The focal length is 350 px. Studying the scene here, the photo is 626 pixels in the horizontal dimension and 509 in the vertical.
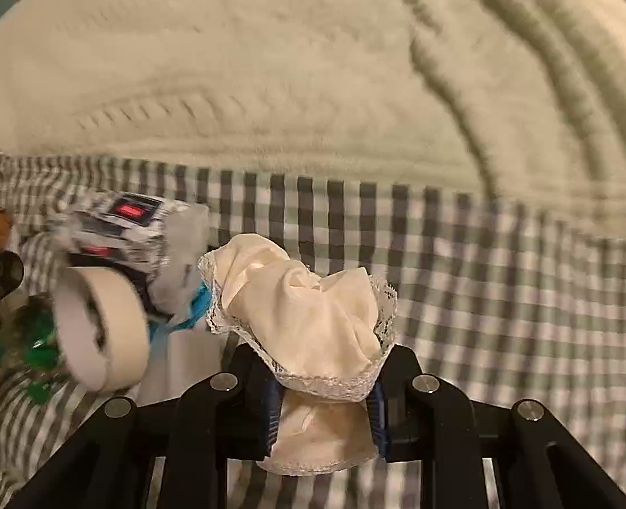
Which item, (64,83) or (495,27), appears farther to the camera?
(64,83)

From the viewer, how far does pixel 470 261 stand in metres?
0.19

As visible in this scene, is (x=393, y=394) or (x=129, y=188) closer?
(x=393, y=394)

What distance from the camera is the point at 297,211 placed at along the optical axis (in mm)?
209

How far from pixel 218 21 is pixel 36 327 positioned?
1.129 ft

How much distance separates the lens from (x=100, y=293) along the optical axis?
0.577 feet

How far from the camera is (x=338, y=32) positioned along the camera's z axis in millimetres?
269

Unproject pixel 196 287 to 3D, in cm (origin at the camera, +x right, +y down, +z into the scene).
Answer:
(-7.2, 2.1, 20.9)

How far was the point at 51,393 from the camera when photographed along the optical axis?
191 millimetres

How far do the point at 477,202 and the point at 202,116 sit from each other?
0.19 metres

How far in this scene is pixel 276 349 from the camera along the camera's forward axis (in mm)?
88

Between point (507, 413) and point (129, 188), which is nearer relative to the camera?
point (507, 413)

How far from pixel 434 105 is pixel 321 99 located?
0.08m

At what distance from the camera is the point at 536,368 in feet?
0.55

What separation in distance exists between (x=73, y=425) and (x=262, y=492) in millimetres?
133

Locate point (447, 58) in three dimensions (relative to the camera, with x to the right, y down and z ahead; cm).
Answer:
(10.4, -15.1, 22.9)

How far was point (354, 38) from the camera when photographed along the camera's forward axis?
264 millimetres

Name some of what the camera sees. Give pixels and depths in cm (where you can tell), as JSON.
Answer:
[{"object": "checked cloth", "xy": [496, 299], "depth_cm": 18.2}, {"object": "white tape roll", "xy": [101, 327]}, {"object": "cream lace-edged cloth", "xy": [302, 316]}]
